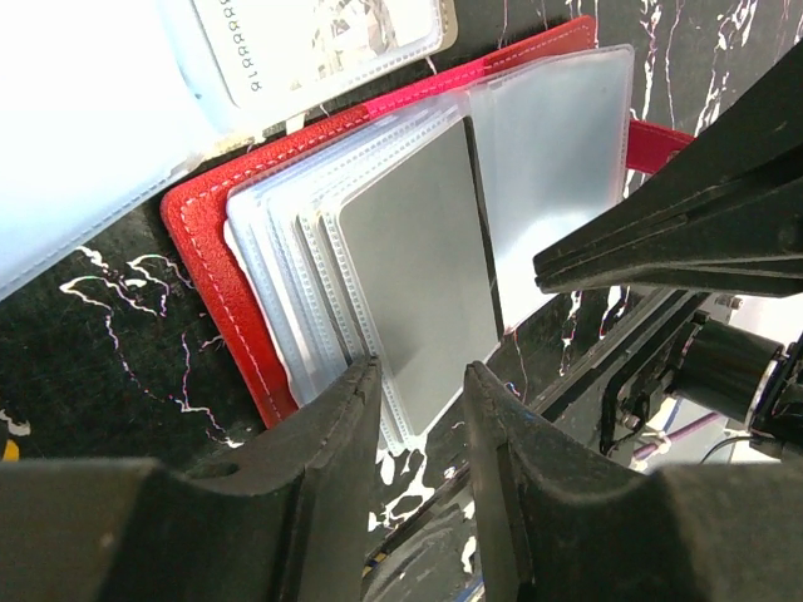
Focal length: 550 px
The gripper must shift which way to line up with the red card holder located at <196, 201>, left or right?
left
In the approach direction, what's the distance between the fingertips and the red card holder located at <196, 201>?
~7 mm
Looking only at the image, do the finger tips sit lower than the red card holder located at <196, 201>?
yes
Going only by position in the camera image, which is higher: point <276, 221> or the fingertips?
point <276, 221>
